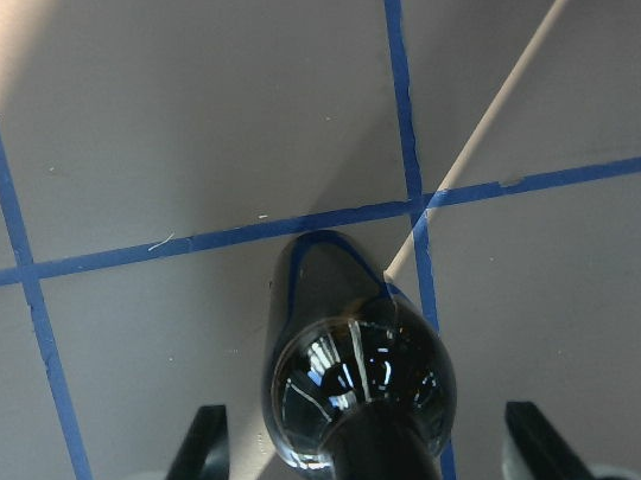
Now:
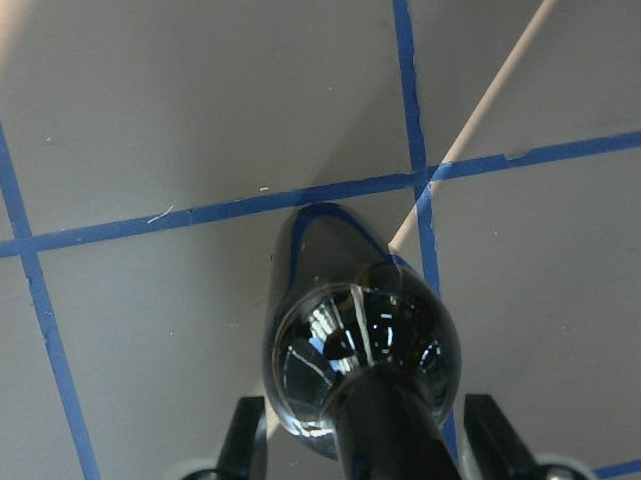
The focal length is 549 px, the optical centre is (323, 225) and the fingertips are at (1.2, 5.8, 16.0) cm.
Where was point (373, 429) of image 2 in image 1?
[370, 465]
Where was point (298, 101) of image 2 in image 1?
[296, 131]
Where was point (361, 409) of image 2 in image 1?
[358, 445]
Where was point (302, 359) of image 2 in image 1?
[300, 393]
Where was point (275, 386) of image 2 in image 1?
[274, 419]
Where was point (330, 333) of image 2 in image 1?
[328, 367]
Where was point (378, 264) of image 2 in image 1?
[374, 298]
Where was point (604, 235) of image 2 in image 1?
[599, 260]
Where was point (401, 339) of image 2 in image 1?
[398, 374]
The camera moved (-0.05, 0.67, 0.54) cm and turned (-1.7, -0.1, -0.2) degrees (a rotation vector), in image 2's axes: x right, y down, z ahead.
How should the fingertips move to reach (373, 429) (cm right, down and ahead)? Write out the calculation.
Same point in image 1: (370, 465)
Lens distortion: small
With the camera's turn undone = (370, 465) rotated by (1.7, 0.1, 0.2) degrees = (370, 446)
Shift in y = 446 − 429 = 17 px
Pixels from centre = 446 − 225 = 221 px
Depth = (focal length × move down − pixels from centre × move ahead) ÷ shift = (549 × 0.67 − 221 × 0.54) ÷ 17 = (367.83 − 119.34) ÷ 17 = 248.49 ÷ 17 = 14.6 cm
Right of the camera = (x − centre x) × depth ÷ focal length = (373 − 323) × 14.6 ÷ 549 = 1.3 cm
Down from the camera = (y − centre y) × depth ÷ focal length = (429 − 225) × 14.6 ÷ 549 = 5.4 cm
Offset = (right, down, depth) − fingertips = (1.3, 5.4, 14.6) − (1.2, 5.8, 16.0) = (0.1, -0.4, -1.4) cm
Is that point where the fingertips would close? yes
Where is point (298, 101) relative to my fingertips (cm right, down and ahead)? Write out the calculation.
Same point in image 1: (296, 131)
Lens distortion: small
With the camera's turn undone = (296, 131) rotated by (1.7, 0.1, 0.2) degrees = (297, 114)
Shift in y = 114 − 101 = 13 px
Pixels from centre = 114 − 225 = -111 px
Depth = (focal length × move down − pixels from centre × move ahead) ÷ shift = (549 × 0.67 − (-111) × 0.54) ÷ 13 = (367.83 − (-59.94)) ÷ 13 = 427.77 ÷ 13 = 32.9 cm
Right of the camera = (x − centre x) × depth ÷ focal length = (298 − 323) × 32.9 ÷ 549 = -1.5 cm
Down from the camera = (y − centre y) × depth ÷ focal length = (101 − 225) × 32.9 ÷ 549 = -7.4 cm
Offset = (right, down, depth) − fingertips = (-1.5, -7.4, 32.9) − (1.2, 5.8, 16.0) = (-2.7, -13.2, 16.9) cm
Is that point where the fingertips would close? no
